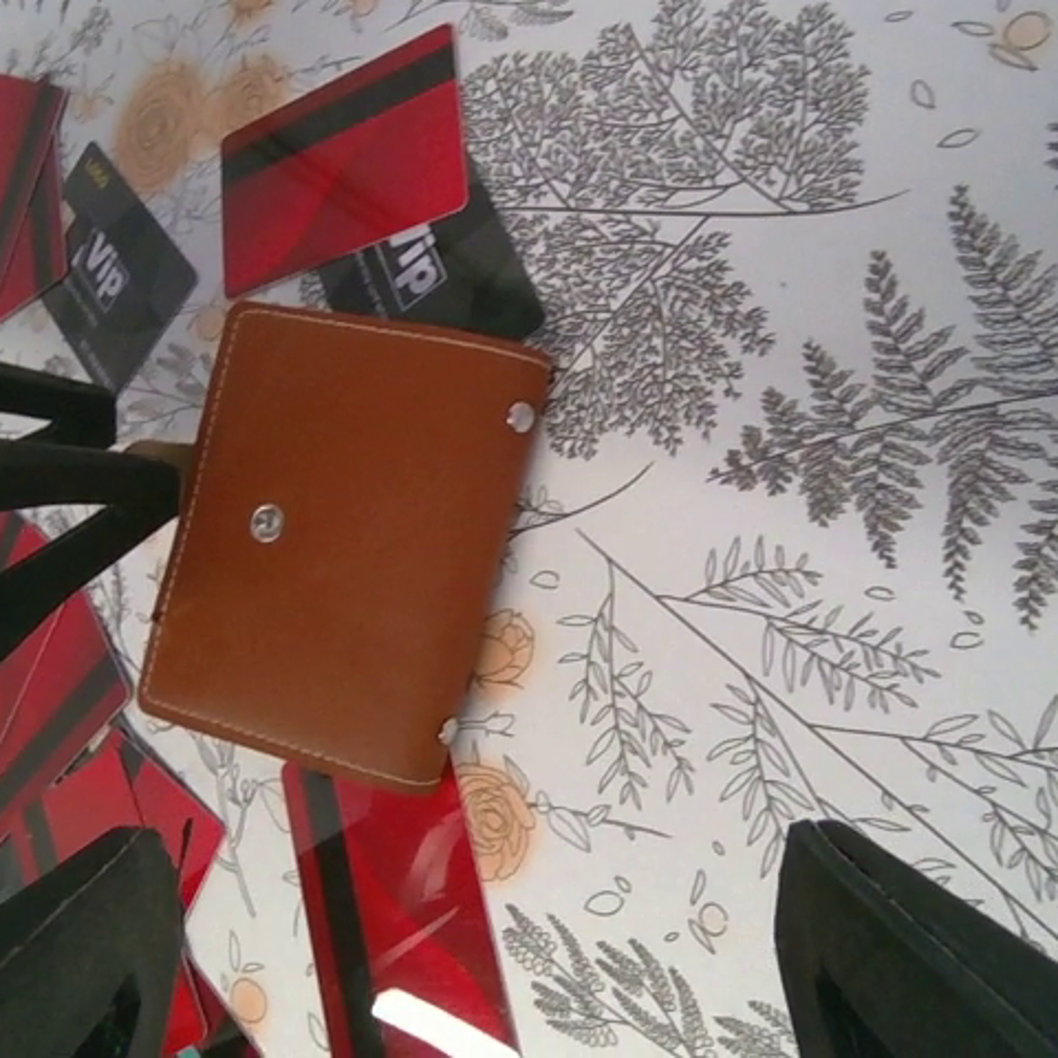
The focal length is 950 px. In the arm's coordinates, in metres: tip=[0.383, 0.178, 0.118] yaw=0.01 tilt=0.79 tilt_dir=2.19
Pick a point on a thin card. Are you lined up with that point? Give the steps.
Thin card: pixel (344, 166)
Spot straight below the gripper: (771, 790)
Gap right in the picture ≈ -0.105 m
Gap up in the picture ≈ 0.164 m
Picture right, in the arm's axes = (cos(yaw), sin(yaw)) = (cos(0.01), sin(0.01)) = (1.000, 0.010)
Picture up, in the arm's axes = (-sin(yaw), cos(yaw)) = (-0.010, 1.000)
Move = gap right × picture right + gap up × picture up = -0.105 × (1.000, 0.010) + 0.164 × (-0.010, 1.000) = (-0.107, 0.163) m
New position = tip + move = (0.383, 0.178) + (-0.107, 0.163) = (0.276, 0.341) m
Distance to move = √((-0.107)² + 0.163²) = 0.195 m
Lined up (within 0.02 m)? 0.195 ≥ 0.02, so no
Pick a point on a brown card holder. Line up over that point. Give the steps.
Brown card holder: pixel (371, 428)
Spot straight below the gripper: (771, 790)
Gap right in the picture ≈ -0.081 m
Gap up in the picture ≈ 0.081 m
Picture right, in the arm's axes = (cos(yaw), sin(yaw)) = (cos(0.01), sin(0.01)) = (1.000, 0.010)
Picture up, in the arm's axes = (-sin(yaw), cos(yaw)) = (-0.010, 1.000)
Move = gap right × picture right + gap up × picture up = -0.081 × (1.000, 0.010) + 0.081 × (-0.010, 1.000) = (-0.082, 0.080) m
New position = tip + move = (0.383, 0.178) + (-0.082, 0.080) = (0.301, 0.258) m
Distance to move = √((-0.082)² + 0.080²) = 0.115 m
Lined up before the move (within 0.02 m)? 0.115 ≥ 0.02, so no
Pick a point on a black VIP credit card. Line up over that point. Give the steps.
Black VIP credit card: pixel (117, 298)
Spot straight below the gripper: (771, 790)
Gap right in the picture ≈ -0.201 m
Gap up in the picture ≈ 0.149 m
Picture right, in the arm's axes = (cos(yaw), sin(yaw)) = (cos(0.01), sin(0.01)) = (1.000, 0.010)
Picture up, in the arm's axes = (-sin(yaw), cos(yaw)) = (-0.010, 1.000)
Move = gap right × picture right + gap up × picture up = -0.201 × (1.000, 0.010) + 0.149 × (-0.010, 1.000) = (-0.202, 0.147) m
New position = tip + move = (0.383, 0.178) + (-0.202, 0.147) = (0.181, 0.325) m
Distance to move = √((-0.202)² + 0.147²) = 0.250 m
Lined up before the move (within 0.02 m)? 0.250 ≥ 0.02, so no
